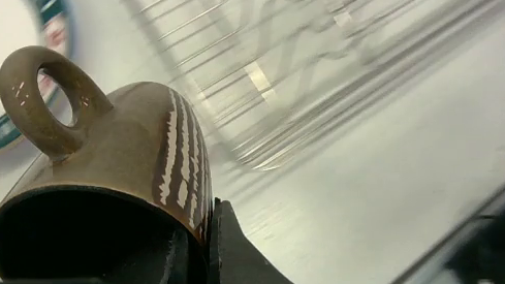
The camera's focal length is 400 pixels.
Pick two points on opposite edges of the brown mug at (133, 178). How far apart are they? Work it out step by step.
Real span ≈ 5.4 cm
Edge pixels: (28, 170), (209, 184)
Span in pixels = √((209 − 28)² + (184 − 170)²) = 182 px
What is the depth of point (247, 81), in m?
0.390
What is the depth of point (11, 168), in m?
0.340
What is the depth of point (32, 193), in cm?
10.1
